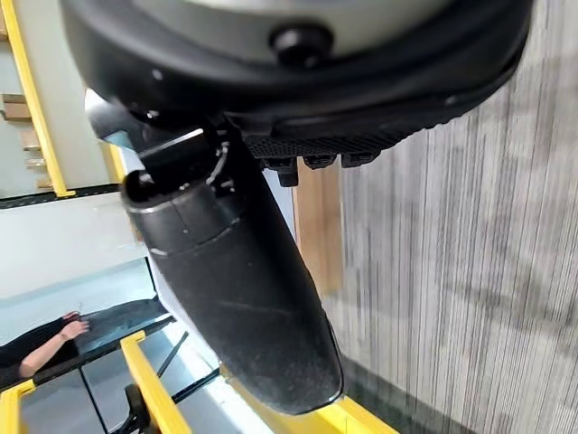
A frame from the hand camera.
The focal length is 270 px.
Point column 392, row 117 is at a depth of 0.060 metres.
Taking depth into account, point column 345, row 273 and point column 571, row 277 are 0.541 metres apart.
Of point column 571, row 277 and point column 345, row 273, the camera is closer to point column 571, row 277.
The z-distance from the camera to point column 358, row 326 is 0.942 metres.
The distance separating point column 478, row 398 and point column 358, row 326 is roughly 0.358 metres.
